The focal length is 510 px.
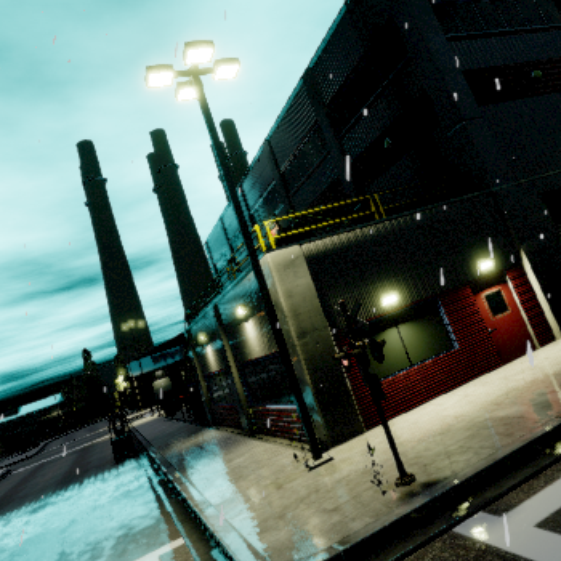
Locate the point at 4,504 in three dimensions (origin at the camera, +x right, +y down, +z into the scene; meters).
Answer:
(-14.33, 11.26, 30.08)

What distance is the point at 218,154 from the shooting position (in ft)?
41.3

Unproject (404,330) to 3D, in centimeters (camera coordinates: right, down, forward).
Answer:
(345, 127, 1434)

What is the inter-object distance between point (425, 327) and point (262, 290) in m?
5.17

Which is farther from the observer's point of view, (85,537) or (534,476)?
(85,537)

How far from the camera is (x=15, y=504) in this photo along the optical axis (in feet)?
92.4

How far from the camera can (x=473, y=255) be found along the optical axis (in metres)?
15.4

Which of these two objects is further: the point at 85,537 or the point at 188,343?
the point at 188,343

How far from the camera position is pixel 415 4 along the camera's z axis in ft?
55.0

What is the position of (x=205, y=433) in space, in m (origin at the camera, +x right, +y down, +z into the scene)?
(-3.30, 6.69, 25.17)

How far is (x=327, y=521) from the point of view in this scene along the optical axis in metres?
8.33

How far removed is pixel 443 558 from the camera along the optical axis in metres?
6.54

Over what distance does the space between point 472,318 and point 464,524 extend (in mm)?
8647

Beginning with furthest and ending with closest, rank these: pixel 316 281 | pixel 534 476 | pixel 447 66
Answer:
pixel 447 66
pixel 316 281
pixel 534 476

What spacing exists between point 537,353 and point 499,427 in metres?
6.09

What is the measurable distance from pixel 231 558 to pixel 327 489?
210 cm

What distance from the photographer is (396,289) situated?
14390 mm

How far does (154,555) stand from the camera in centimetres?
1104

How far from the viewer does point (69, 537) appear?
15587mm

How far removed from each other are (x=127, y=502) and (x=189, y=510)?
527 centimetres

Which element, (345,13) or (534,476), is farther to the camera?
(345,13)

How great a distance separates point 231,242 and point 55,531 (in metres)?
31.5

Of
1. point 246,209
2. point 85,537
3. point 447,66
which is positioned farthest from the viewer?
point 246,209
